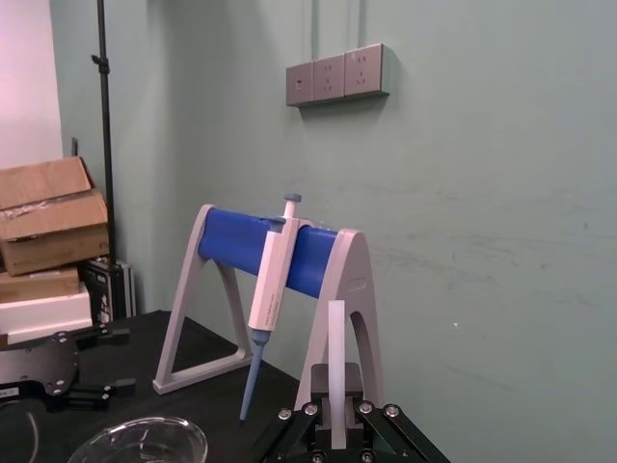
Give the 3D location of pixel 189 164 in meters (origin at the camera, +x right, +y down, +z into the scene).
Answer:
(-0.405, -0.242, 1.250)

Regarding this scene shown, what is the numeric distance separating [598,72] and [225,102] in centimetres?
87.4

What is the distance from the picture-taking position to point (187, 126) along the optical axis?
123.8 centimetres

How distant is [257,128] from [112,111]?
0.994 meters

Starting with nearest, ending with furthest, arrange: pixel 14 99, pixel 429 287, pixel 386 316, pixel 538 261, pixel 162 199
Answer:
1. pixel 538 261
2. pixel 429 287
3. pixel 386 316
4. pixel 162 199
5. pixel 14 99

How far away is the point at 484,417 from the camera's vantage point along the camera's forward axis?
67.1 cm

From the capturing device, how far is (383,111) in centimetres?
74.9

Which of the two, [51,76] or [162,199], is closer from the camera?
[162,199]

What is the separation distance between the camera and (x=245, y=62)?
101.3cm

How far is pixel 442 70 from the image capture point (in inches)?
26.14

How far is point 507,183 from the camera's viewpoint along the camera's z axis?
0.610 meters

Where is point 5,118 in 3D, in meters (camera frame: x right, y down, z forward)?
(-1.730, -0.674, 2.121)

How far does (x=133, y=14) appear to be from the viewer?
1418mm

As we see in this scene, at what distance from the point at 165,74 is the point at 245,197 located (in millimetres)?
599

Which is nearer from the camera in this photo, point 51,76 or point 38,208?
point 38,208

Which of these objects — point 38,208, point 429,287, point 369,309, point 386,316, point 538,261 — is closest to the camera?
point 369,309

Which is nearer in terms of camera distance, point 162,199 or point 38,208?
point 162,199

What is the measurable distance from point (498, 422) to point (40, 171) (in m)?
1.786

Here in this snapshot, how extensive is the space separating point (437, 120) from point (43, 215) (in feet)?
5.059

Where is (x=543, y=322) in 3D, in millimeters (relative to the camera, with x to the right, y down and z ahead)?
(364, 134, 593)

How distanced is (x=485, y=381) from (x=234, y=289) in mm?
464

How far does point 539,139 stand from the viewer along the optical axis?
0.575 meters

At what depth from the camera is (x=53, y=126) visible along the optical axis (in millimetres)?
2265
